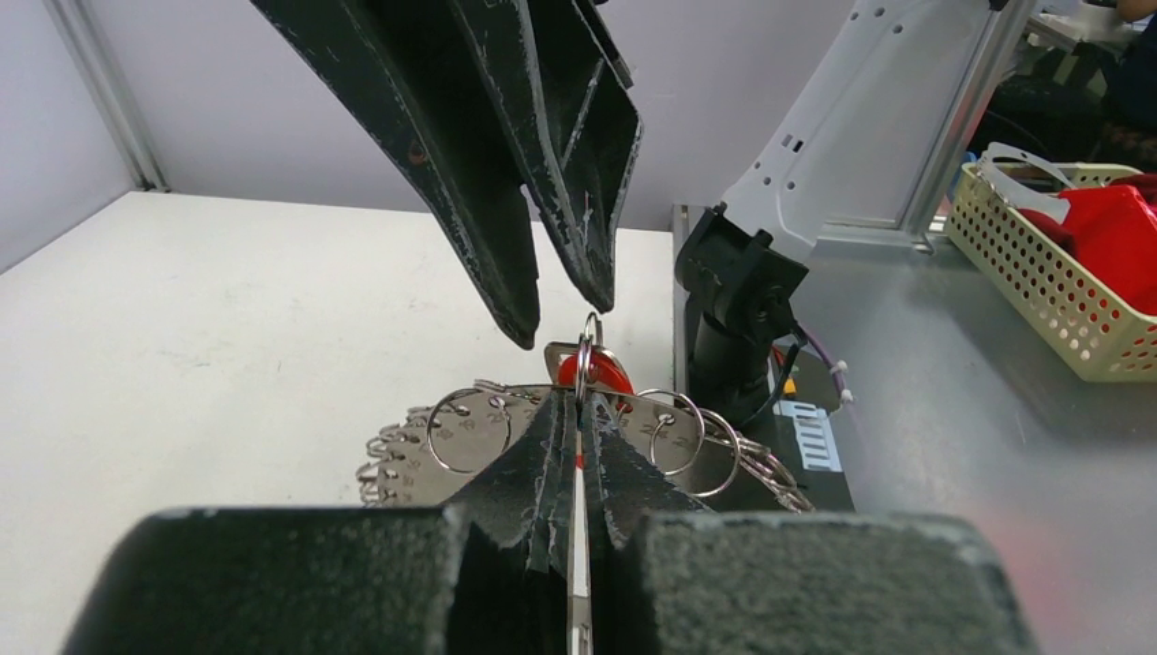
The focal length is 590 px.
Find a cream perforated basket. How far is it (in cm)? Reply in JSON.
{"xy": [1103, 337], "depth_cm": 50.8}
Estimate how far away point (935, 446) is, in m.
0.47
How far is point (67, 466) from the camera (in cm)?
42.8
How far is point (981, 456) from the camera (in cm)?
46.3
